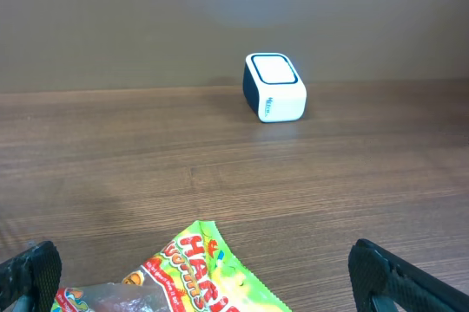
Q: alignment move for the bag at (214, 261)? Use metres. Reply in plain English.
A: About 0.008 m right and 0.118 m down.
